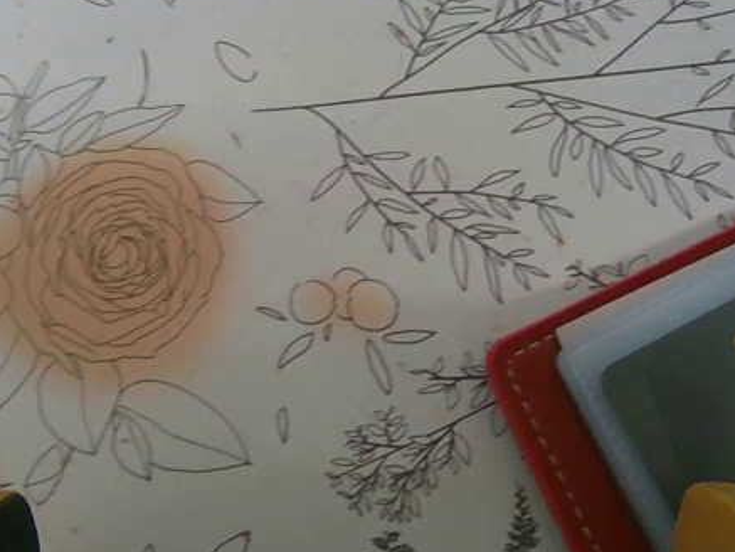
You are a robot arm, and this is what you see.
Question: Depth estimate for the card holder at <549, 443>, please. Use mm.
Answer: 107

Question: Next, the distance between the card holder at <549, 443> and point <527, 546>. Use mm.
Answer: 18

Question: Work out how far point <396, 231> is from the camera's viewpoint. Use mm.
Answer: 120

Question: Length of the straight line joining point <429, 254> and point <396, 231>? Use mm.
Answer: 7

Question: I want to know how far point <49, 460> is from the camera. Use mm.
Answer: 114

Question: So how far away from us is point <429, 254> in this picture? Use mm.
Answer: 119

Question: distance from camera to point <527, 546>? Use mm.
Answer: 109

